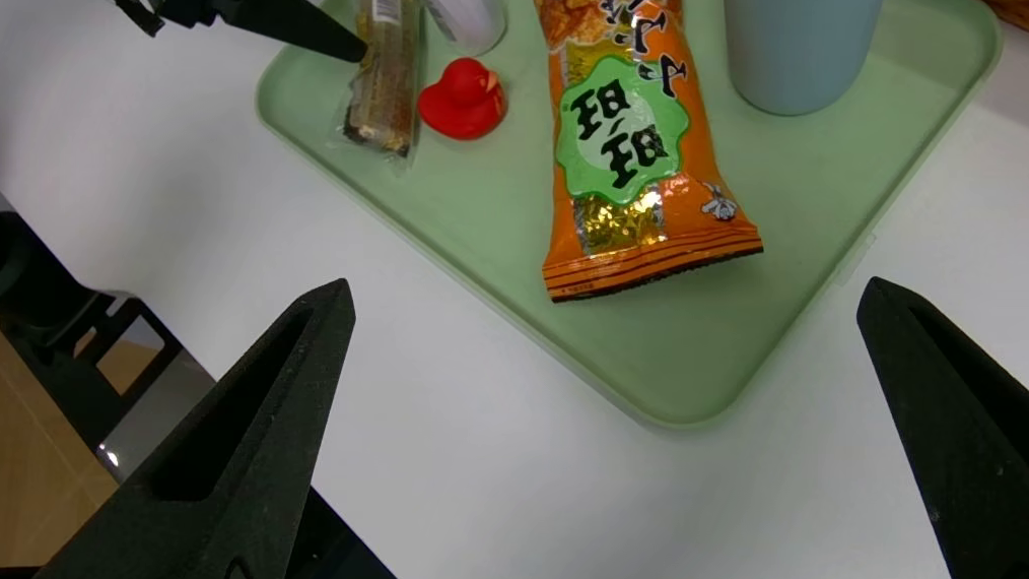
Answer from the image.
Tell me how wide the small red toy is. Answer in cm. Maybe 4.7 cm.
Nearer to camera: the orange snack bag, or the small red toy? Looks like the orange snack bag.
